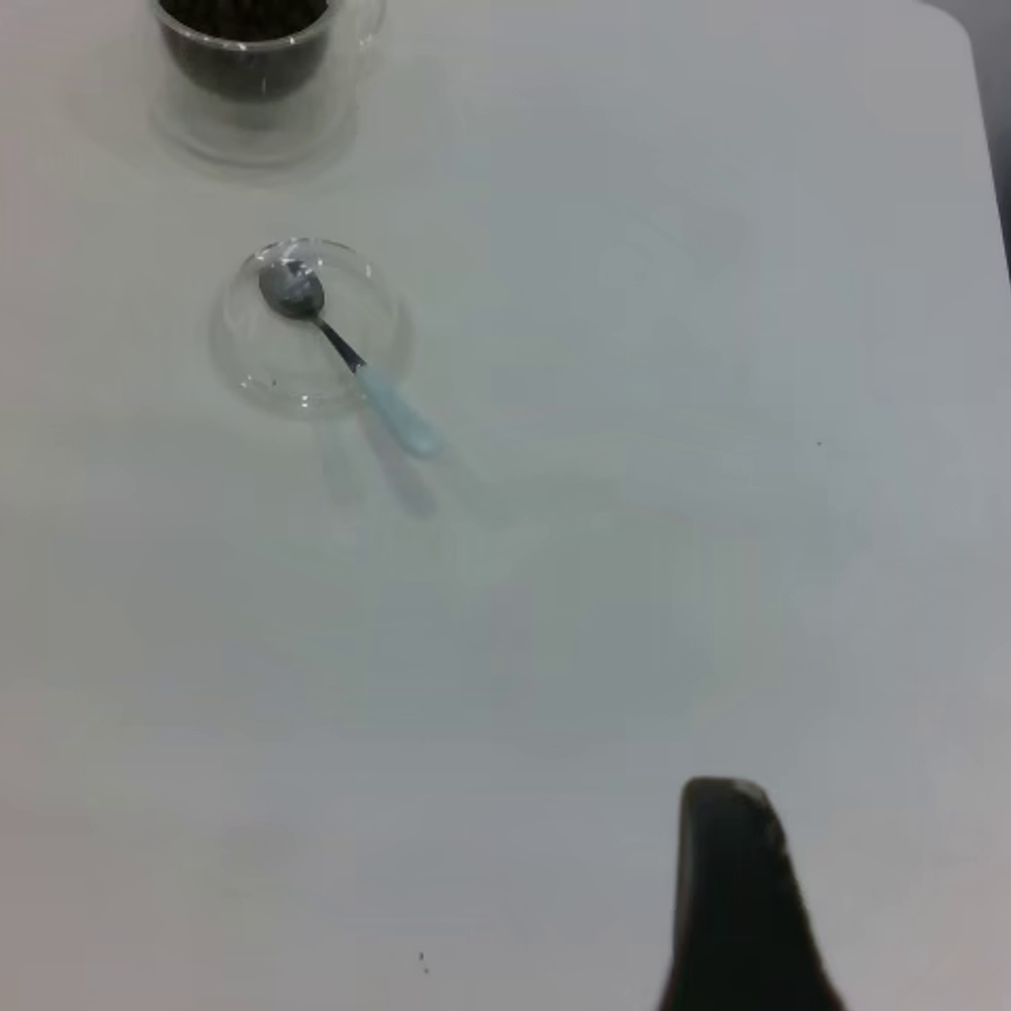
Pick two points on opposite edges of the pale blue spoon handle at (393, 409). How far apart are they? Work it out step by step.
Actual size ≈ 5.2 cm
Edge pixels: (357, 368), (432, 454)
Apparent size = √((432 - 357)² + (454 - 368)²) = 114 px
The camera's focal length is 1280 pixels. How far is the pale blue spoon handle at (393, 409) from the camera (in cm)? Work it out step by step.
Depth = focal length × actual size / apparent size = 1280 × 5.2 / 114 = 58.4 cm
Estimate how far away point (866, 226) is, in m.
0.64
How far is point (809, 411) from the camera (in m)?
0.57
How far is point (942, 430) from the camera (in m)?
0.58
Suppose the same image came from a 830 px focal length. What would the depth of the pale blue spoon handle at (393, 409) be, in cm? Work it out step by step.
Depth = focal length × actual size / apparent size = 830 × 5.2 / 114 = 37.9 cm
